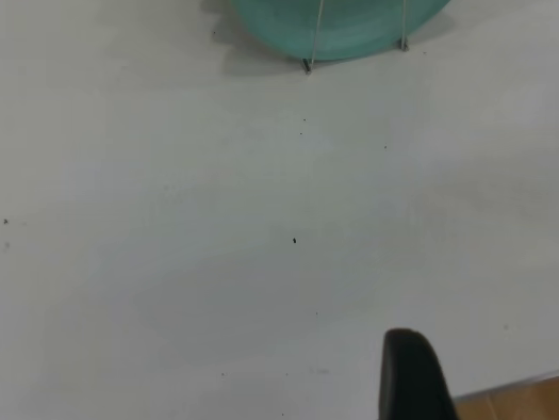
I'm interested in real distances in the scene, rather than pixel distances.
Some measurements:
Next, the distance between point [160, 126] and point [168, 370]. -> Roughly 199mm in a straight line.
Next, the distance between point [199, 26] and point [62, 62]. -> Roughly 121mm in a straight line.
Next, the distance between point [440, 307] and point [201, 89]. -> Roughly 259mm in a straight line.
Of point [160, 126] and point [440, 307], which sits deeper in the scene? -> Point [160, 126].
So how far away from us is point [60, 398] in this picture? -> Roughly 425mm.
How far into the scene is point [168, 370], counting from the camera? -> 430mm from the camera.
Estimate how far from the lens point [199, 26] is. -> I'd estimate 573mm.
